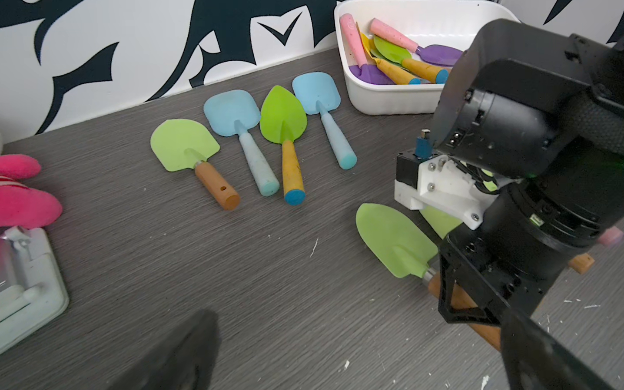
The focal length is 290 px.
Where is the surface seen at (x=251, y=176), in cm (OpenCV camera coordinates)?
(-7.8, -2.5, 41.1)

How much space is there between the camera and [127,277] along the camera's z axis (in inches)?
13.92

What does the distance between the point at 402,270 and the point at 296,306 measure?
11.8 centimetres

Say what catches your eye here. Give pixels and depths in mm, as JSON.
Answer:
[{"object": "white fixture", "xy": [12, 295], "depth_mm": 324}, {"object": "light green shovel", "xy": [396, 241], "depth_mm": 327}, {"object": "white storage box", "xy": [392, 103], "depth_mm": 421}]

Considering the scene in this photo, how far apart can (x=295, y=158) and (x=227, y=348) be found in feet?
0.692

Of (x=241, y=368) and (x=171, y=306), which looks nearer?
(x=241, y=368)

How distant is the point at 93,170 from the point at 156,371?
0.430 m

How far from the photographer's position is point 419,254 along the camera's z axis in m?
0.315

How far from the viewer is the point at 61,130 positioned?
461mm

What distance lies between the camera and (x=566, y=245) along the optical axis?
0.157 meters

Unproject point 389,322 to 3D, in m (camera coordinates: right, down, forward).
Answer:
(0.084, 0.124, 0.313)

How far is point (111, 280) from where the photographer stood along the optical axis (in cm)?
35.2

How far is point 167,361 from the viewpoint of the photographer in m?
0.083

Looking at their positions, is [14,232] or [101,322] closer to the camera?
[101,322]

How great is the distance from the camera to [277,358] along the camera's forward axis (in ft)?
1.003

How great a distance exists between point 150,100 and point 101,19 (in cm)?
13.0

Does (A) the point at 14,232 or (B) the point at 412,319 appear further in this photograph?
(A) the point at 14,232

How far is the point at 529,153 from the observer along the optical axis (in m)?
0.128
